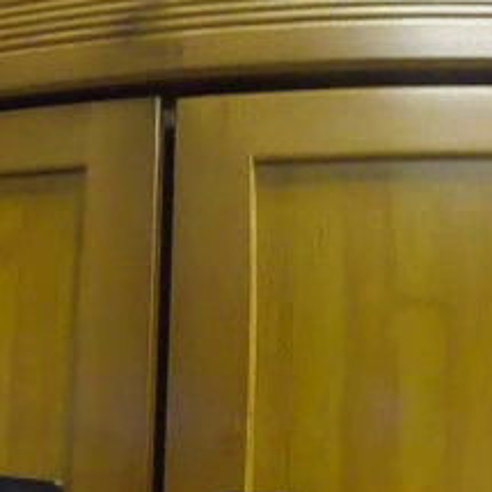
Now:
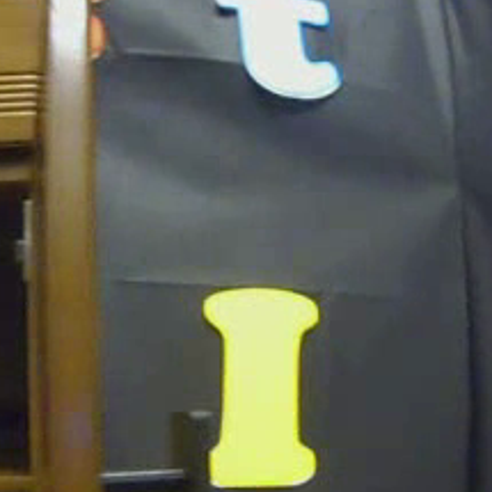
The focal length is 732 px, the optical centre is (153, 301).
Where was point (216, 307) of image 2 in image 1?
out of view
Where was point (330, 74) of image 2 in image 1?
out of view
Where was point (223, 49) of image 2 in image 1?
out of view
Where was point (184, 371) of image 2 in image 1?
out of view
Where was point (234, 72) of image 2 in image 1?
out of view
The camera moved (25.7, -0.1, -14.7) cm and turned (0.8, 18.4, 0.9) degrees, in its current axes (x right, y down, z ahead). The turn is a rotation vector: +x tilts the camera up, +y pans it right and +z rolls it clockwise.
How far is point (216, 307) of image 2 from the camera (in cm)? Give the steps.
Match in image 1: out of view, so can't triangulate
Estimated depth ≈ 107.4 cm
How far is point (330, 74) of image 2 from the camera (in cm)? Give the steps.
Match in image 1: out of view, so can't triangulate
Estimated depth ≈ 116.1 cm
